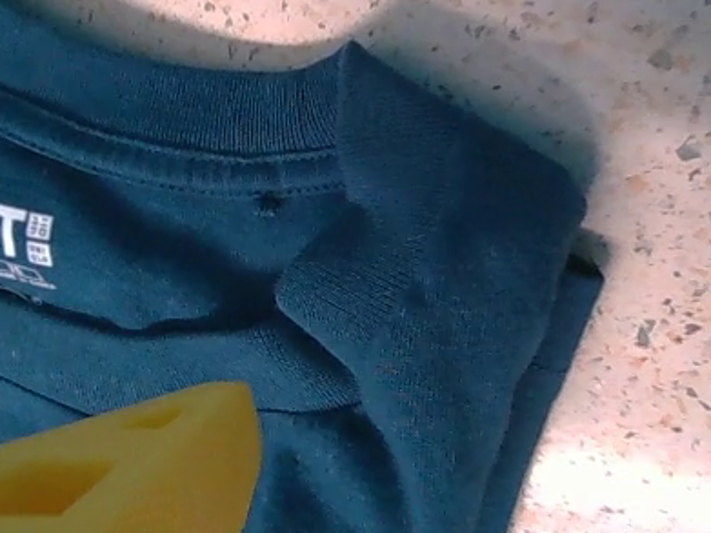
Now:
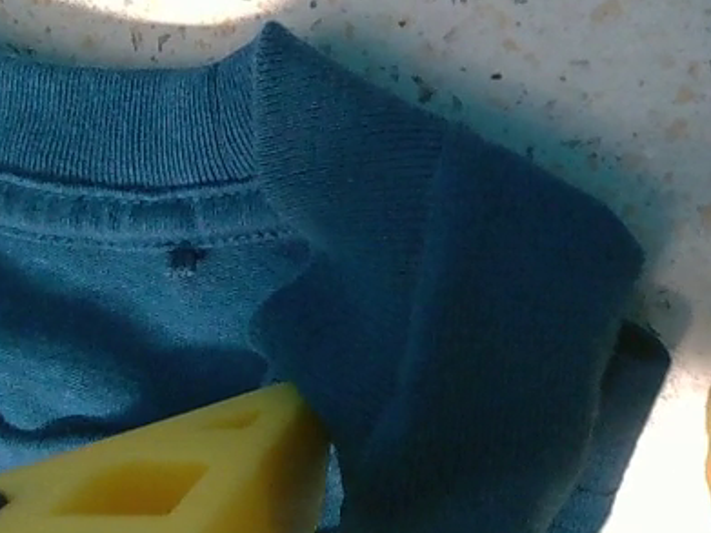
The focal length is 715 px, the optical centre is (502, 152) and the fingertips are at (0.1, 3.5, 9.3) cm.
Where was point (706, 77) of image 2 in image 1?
[633, 92]
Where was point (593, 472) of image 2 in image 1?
[550, 354]
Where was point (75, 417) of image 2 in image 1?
[172, 320]
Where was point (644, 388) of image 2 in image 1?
[585, 298]
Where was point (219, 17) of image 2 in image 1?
[299, 38]
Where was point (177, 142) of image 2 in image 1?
[269, 122]
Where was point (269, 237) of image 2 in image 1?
[332, 189]
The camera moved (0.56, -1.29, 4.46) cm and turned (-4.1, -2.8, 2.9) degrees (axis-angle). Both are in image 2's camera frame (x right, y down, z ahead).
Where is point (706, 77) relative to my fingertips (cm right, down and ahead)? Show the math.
Match in image 1: (633, 92)
Lens distortion: small
Corrected for the turn = (633, 92) rotated by (4.1, 2.8, -2.9) degrees = (666, 32)
Parallax in y = 32 - 77 = -45 px
Pixels from centre = 32 - 152 = -120 px
Depth = (focal length * move down - pixels from centre * move ahead) / parallax = (715 * (-1.29) - (-120) * 4.46) / (-45) = (-922.35 - (-535.2)) / (-45) = -387.15 / (-45) = 8.6 cm
Right of the camera = (x - centre x) * depth / focal length = (706 - 502) * 8.6 / 715 = 2.5 cm
Down from the camera = (y - centre y) * depth / focal length = (77 - 152) * 8.6 / 715 = -0.9 cm
From the fingertips = (right, down, depth) - fingertips = (2.5, -0.9, 8.6) - (0.1, 3.5, 9.3) = (2.4, -4.4, -0.7) cm
If I closed now, would that point be between the fingertips? no
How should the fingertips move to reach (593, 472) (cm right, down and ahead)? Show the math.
Match in image 1: (550, 354)
Lens distortion: small
Corrected for the turn = (550, 354) rotated by (4.1, 2.8, -2.9) degrees = (593, 297)
Parallax in y = 297 - 472 = -175 px
Pixels from centre = 297 - 152 = 145 px
Depth = (focal length * move down - pixels from centre * move ahead) / parallax = (715 * (-1.29) - 145 * 4.46) / (-175) = (-922.35 - 646.7) / (-175) = -1569.05 / (-175) = 9.0 cm
Right of the camera = (x - centre x) * depth / focal length = (593 - 502) * 9.0 / 715 = 1.1 cm
Down from the camera = (y - centre y) * depth / focal length = (472 - 152) * 9.0 / 715 = 4.0 cm
From the fingertips = (right, down, depth) - fingertips = (1.1, 4.0, 9.0) - (0.1, 3.5, 9.3) = (1.0, 0.5, -0.3) cm
If I closed now, would that point be between the fingertips? yes
